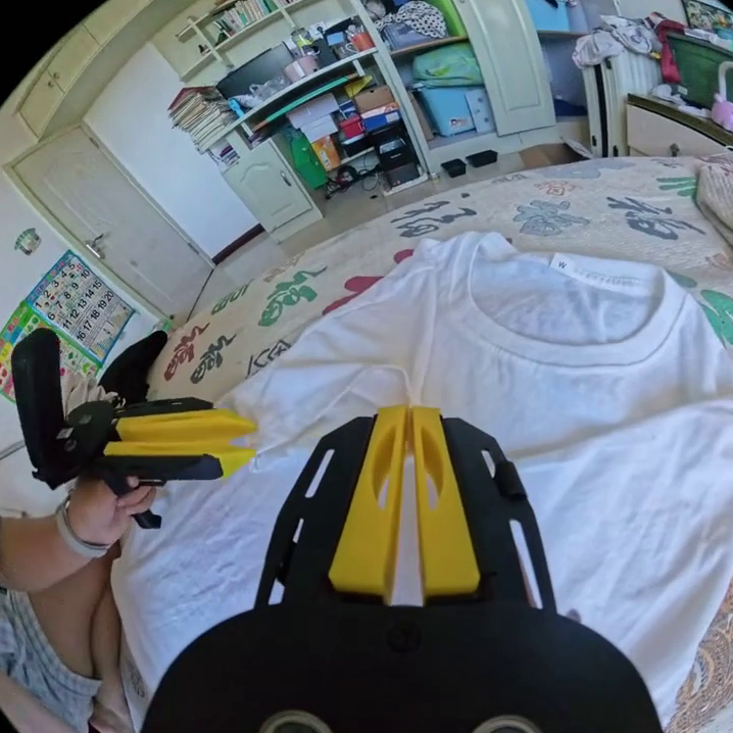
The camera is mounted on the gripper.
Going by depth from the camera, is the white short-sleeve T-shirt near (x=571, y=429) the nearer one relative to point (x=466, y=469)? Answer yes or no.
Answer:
No.
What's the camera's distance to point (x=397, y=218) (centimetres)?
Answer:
About 35.9 centimetres.
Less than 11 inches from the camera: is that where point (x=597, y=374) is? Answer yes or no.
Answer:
Yes.
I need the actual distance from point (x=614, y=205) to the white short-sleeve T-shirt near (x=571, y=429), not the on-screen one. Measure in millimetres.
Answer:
Looks like 270 millimetres.
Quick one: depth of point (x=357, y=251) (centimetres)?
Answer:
Roughly 34.3 centimetres from the viewpoint.
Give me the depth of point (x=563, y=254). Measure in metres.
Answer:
Its depth is about 0.180 metres.
